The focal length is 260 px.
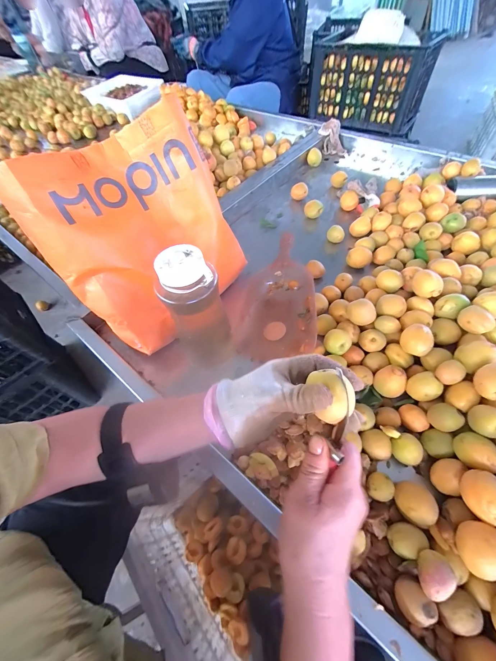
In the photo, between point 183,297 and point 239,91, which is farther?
point 239,91

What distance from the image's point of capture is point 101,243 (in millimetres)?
391

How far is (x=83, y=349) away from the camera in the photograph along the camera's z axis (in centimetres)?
106.2

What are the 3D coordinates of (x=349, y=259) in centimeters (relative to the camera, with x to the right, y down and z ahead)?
(23.8, -16.7, 61.0)

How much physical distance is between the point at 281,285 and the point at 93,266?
36.7 centimetres

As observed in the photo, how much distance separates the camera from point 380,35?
110.5 cm

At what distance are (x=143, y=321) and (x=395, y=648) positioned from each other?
0.53 meters

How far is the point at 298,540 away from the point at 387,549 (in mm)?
220

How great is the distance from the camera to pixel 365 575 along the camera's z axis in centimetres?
32.2

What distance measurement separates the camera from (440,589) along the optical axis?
0.906ft

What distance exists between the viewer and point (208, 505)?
69.5 centimetres

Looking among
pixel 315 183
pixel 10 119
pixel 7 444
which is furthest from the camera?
pixel 10 119

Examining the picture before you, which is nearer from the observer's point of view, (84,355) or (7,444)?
(7,444)

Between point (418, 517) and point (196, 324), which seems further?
point (196, 324)

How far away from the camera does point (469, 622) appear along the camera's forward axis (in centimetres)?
27.8

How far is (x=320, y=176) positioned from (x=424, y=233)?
41.5 centimetres

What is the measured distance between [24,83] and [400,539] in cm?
275.8

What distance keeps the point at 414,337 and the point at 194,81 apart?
1829 mm

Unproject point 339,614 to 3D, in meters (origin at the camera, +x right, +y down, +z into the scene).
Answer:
(0.067, 0.208, 0.190)

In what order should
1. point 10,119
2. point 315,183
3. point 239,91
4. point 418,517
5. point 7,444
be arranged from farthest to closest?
point 10,119
point 239,91
point 315,183
point 418,517
point 7,444

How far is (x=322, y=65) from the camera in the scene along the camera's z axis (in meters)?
1.17

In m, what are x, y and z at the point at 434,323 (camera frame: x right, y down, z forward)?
(0.327, -0.012, 0.456)

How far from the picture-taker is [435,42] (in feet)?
3.33
